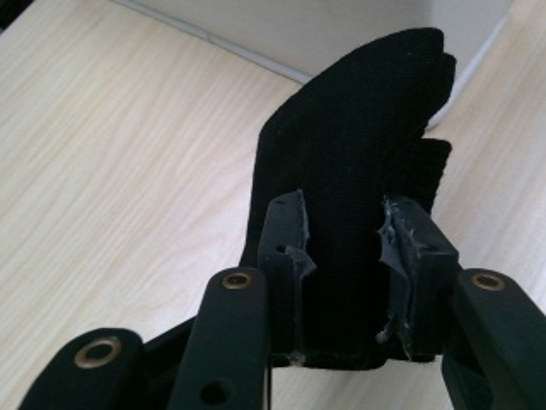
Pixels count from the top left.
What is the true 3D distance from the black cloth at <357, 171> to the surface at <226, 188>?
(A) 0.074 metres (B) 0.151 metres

(B)

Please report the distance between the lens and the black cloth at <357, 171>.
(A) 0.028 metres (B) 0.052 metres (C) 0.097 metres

(C)

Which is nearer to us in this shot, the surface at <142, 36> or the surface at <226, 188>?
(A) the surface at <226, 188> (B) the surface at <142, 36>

(A)

